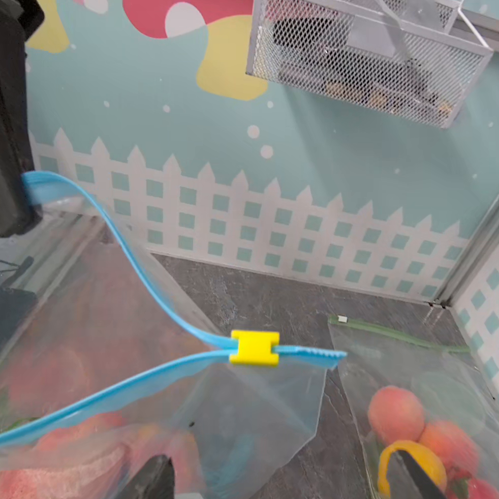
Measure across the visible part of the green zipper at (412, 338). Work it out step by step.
Real size: about 26.2 cm
Edges: (328, 318), (469, 352)
Apparent size = sqrt((469 - 328)^2 + (352 - 318)^2) = 145 px
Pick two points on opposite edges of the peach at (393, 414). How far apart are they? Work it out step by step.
Real size: about 6.9 cm
Edges: (368, 418), (423, 410)
Apparent size = sqrt((423 - 368)^2 + (418 - 410)^2) = 56 px
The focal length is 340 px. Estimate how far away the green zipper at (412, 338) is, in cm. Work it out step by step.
Distance = focal length * real size / apparent size = 340 * 26.2 / 145 = 61.4 cm
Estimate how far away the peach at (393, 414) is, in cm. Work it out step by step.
Distance = focal length * real size / apparent size = 340 * 6.9 / 56 = 41.9 cm
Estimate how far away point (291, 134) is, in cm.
55.8
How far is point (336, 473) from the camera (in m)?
0.417
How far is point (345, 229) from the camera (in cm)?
66.9
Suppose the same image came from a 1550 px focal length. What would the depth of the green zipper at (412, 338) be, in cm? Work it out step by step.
Distance = focal length * real size / apparent size = 1550 * 26.2 / 145 = 280.1 cm
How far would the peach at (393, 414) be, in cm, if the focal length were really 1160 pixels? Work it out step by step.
Distance = focal length * real size / apparent size = 1160 * 6.9 / 56 = 142.9 cm
